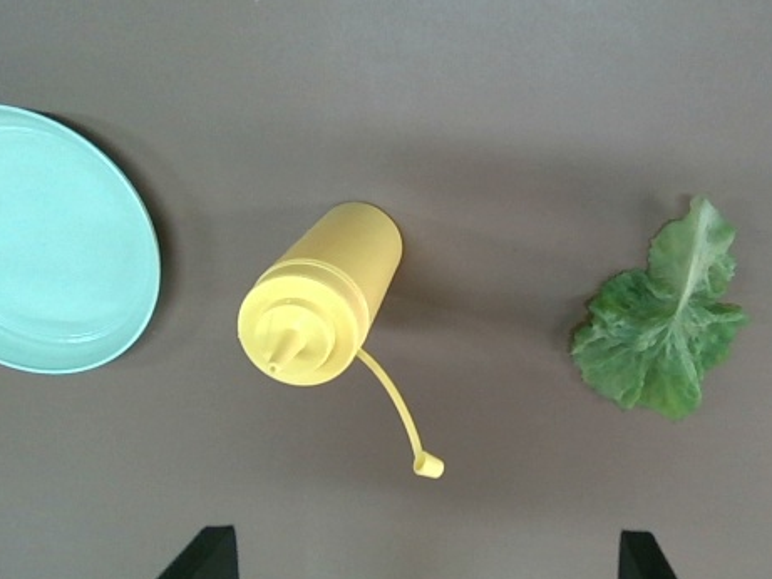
Input: width of the green lettuce leaf at column 662, row 317 in inches? Round it.
Output: The physical width of the green lettuce leaf at column 662, row 317 comes out to 4 inches.
Input: Which is closer: the yellow squeeze bottle at column 320, row 297, the mint green plate at column 30, row 241?
Output: Comparing how far the yellow squeeze bottle at column 320, row 297 and the mint green plate at column 30, row 241 are from the camera, the nearer is the yellow squeeze bottle.
Input: The green lettuce leaf at column 662, row 317, length end to end in inches? Round it.
Output: Along its longest axis, the green lettuce leaf at column 662, row 317 measures 6 inches.
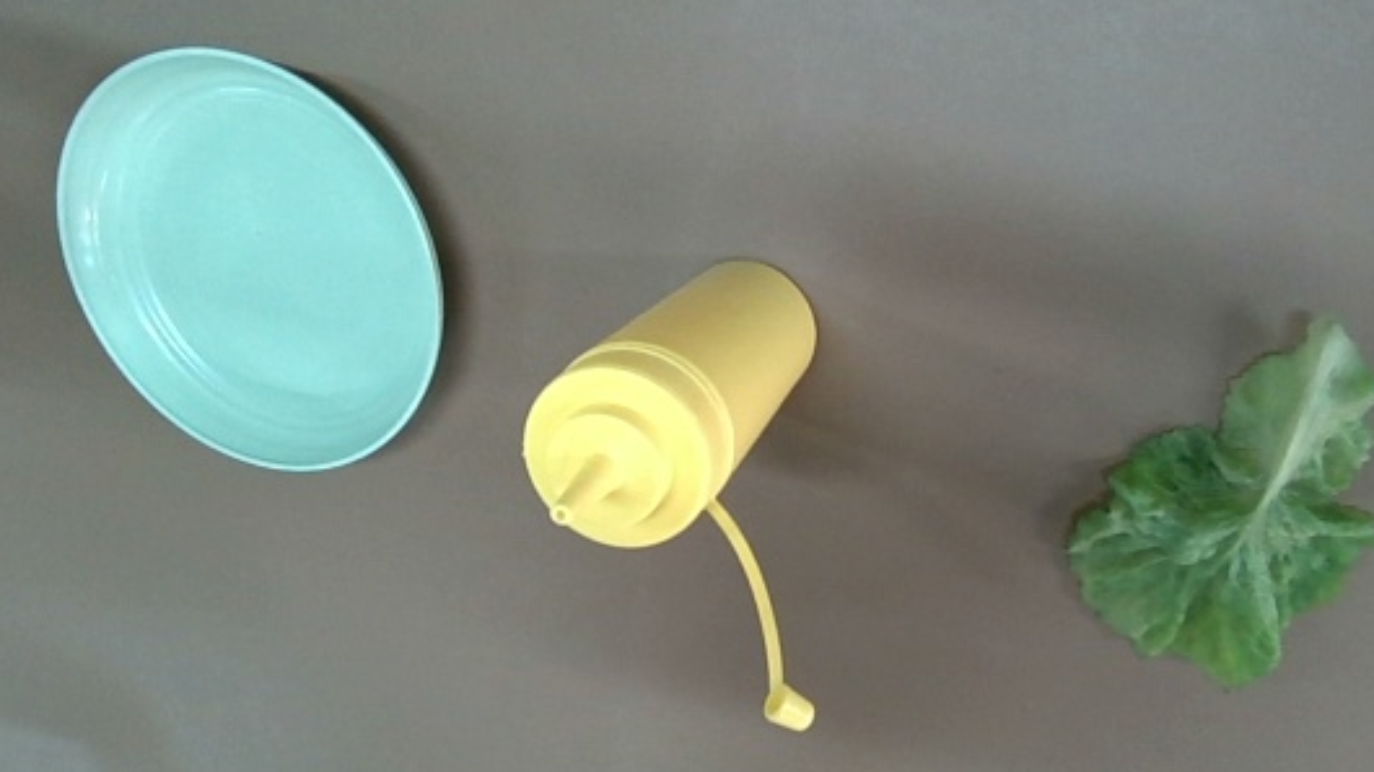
Input: width of the lettuce leaf at column 1235, row 529 in inches? Round it.
Output: The physical width of the lettuce leaf at column 1235, row 529 comes out to 4 inches.
Input: The lettuce leaf at column 1235, row 529, length end to end in inches? Round it.
Output: Along its longest axis, the lettuce leaf at column 1235, row 529 measures 6 inches.
